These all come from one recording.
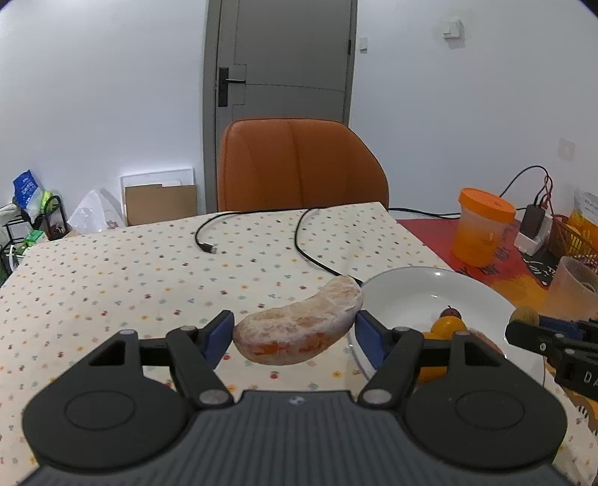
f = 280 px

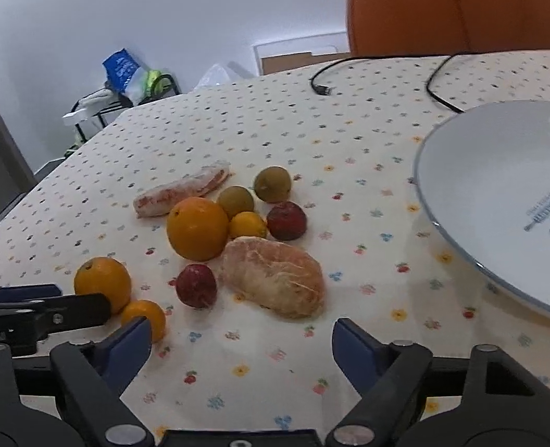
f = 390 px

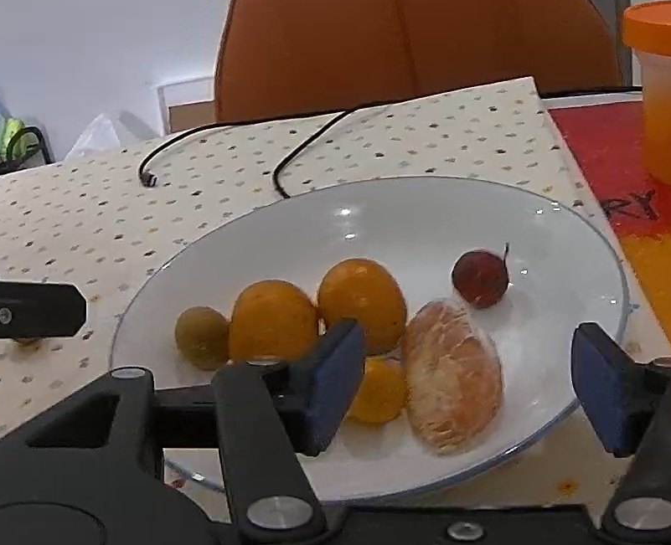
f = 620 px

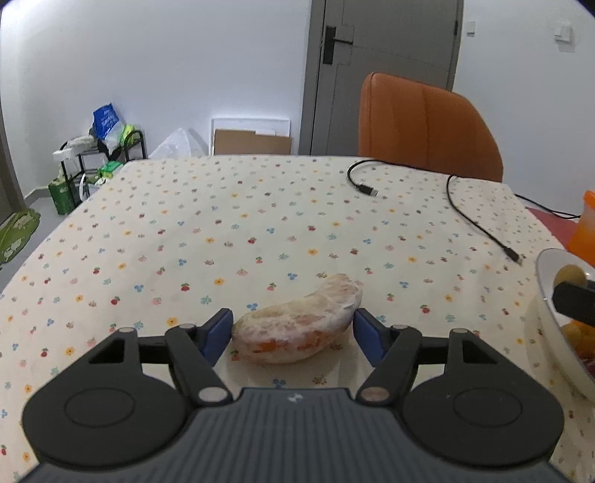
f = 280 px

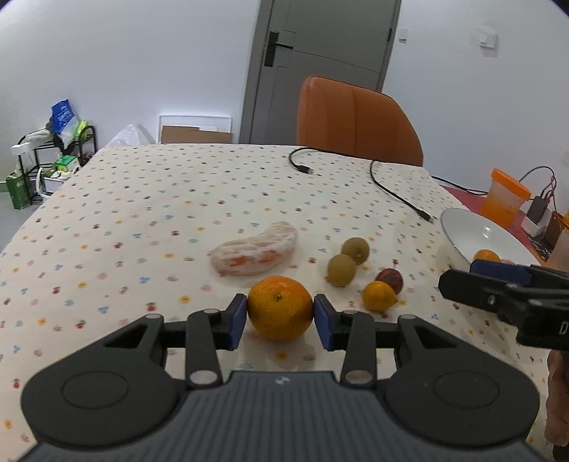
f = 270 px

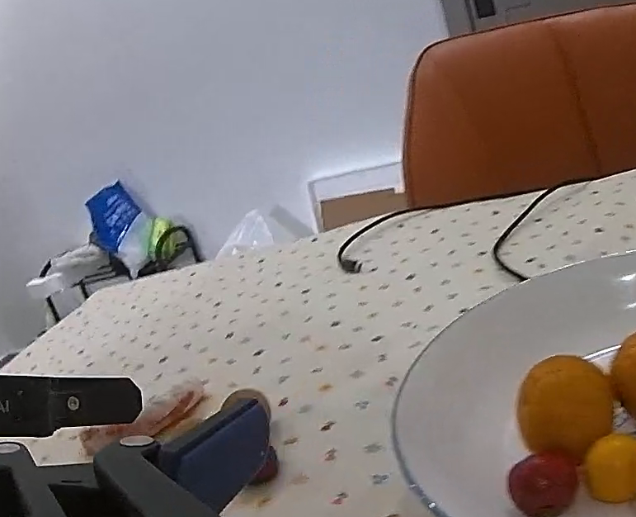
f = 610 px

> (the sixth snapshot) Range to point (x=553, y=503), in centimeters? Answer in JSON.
{"value_cm": 18.7}
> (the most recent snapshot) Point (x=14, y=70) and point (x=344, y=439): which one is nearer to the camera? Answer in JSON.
{"value": "point (x=344, y=439)"}
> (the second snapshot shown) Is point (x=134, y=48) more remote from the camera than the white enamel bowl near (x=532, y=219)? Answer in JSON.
{"value": true}
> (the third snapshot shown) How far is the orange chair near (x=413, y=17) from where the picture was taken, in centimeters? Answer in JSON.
{"value_cm": 69.9}
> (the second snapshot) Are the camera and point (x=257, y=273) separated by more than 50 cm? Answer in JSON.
{"value": false}
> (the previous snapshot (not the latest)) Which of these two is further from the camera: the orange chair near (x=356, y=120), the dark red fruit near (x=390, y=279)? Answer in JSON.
{"value": "orange chair"}
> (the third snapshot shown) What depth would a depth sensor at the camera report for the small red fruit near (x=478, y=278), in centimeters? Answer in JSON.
{"value_cm": 26.2}
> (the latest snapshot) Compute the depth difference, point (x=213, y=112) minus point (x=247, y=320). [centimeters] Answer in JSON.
{"value_cm": 145.8}
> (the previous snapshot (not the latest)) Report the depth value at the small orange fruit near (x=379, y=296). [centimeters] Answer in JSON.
{"value_cm": 19.1}
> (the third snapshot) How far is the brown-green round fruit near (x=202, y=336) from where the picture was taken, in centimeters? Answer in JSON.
{"value_cm": 25.8}
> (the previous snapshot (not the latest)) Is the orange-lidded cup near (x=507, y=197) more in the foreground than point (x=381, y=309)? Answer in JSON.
{"value": false}
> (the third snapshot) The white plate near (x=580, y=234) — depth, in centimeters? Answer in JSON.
{"value_cm": 25.1}
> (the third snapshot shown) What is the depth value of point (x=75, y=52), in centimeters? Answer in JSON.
{"value_cm": 177.8}
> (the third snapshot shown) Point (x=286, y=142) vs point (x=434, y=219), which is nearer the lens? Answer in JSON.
{"value": "point (x=434, y=219)"}
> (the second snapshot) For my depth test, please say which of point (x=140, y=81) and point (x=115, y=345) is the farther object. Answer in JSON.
{"value": "point (x=140, y=81)"}
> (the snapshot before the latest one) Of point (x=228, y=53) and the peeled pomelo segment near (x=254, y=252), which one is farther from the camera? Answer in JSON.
{"value": "point (x=228, y=53)"}
